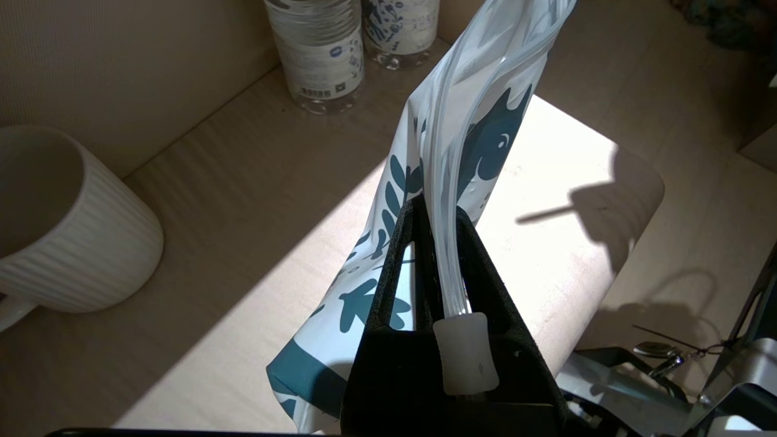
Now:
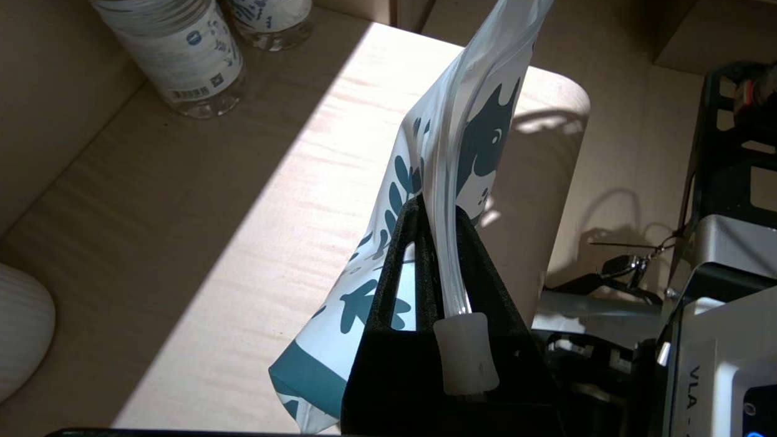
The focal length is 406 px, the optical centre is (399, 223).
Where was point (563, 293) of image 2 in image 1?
[588, 358]
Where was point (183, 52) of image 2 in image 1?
[323, 61]
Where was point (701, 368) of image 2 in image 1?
out of view
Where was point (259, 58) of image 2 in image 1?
[376, 73]
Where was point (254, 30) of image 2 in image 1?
[380, 48]
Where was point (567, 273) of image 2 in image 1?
[598, 342]
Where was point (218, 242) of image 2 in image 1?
[304, 226]
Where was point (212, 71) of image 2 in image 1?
[340, 79]
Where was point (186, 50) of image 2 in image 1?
[326, 60]
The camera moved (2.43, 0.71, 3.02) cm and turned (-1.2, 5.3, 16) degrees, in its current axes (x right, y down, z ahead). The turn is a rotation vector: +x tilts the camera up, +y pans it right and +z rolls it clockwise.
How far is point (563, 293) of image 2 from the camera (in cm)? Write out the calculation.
Match in image 1: (588, 358)
Lens distortion: small
Without the rotation = (588, 358) rotated by (1.2, -5.3, -16) degrees = (571, 294)
Disparity in x = 571 - 563 = 8 px, too small to triangulate
Estimated depth ≈ 78.0 cm
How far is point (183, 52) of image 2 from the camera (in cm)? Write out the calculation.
Match in image 1: (323, 61)
Lens distortion: small
Without the rotation = (323, 61) rotated by (1.2, -5.3, -16) degrees = (238, 80)
Disparity in x = 238 - 183 = 55 px
Pixels from centre = 238 - 399 = -161 px
Depth = (focal length * move right - pixels from centre * move ahead) / disparity = (406 * 2.43 - (-161) * 3.02) / 55 = (986.58 - (-486.22)) / 55 = 1472.8 / 55 = 26.8 cm
